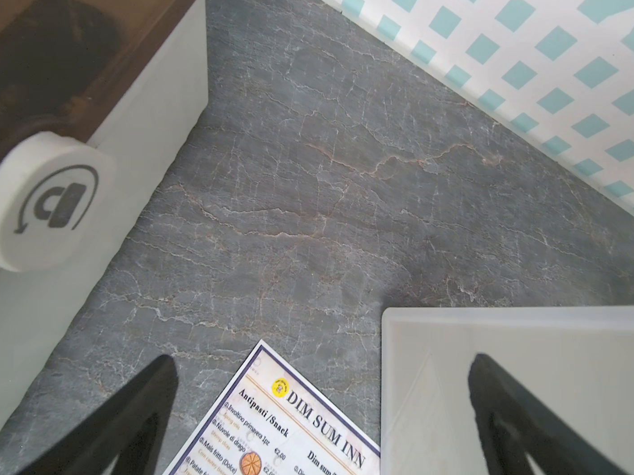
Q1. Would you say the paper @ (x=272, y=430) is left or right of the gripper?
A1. left

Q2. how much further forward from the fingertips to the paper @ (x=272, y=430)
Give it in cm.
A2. about 6.8 centimetres

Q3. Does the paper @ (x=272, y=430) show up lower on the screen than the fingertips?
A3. yes

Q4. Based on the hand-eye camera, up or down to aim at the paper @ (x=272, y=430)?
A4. down

